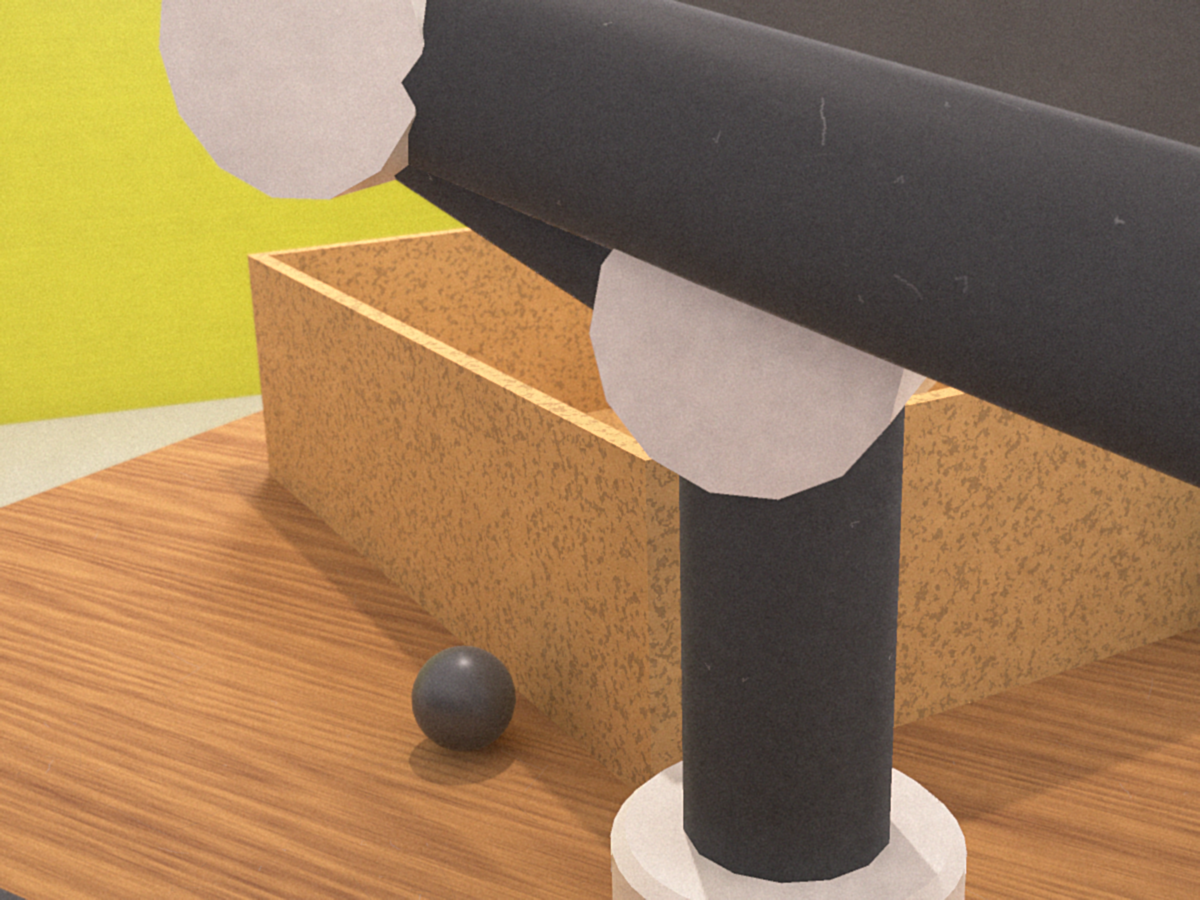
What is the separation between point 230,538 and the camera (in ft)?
2.454

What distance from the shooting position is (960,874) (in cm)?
41.2

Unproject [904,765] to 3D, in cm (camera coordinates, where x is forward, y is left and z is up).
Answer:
(52.7, -10.4, -10.8)

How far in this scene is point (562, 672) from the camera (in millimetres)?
549

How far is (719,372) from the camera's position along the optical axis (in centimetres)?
35.4

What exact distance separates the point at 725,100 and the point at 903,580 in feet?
0.865

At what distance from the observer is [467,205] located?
0.385 meters

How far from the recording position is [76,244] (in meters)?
3.396

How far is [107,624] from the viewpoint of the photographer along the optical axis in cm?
65.6

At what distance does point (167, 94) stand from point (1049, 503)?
3120 millimetres

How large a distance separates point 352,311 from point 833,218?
1.343ft

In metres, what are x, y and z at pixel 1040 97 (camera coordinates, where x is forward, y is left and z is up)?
(1.117, -0.318, 0.254)

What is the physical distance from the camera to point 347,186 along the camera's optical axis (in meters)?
0.377

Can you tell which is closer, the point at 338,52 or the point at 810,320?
the point at 810,320

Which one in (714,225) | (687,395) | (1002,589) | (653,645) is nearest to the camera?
(714,225)

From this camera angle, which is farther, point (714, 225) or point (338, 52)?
point (338, 52)

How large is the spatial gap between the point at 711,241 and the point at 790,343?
0.038m

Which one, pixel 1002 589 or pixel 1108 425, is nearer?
pixel 1108 425

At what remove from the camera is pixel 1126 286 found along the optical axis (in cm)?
26.2

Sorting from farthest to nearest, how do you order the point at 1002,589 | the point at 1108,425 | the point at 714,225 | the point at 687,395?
the point at 1002,589
the point at 687,395
the point at 714,225
the point at 1108,425

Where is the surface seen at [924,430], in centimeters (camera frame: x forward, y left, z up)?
(52.2, -10.9, 0.7)

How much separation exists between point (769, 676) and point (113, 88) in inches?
127.84

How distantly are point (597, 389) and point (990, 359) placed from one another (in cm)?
64.0
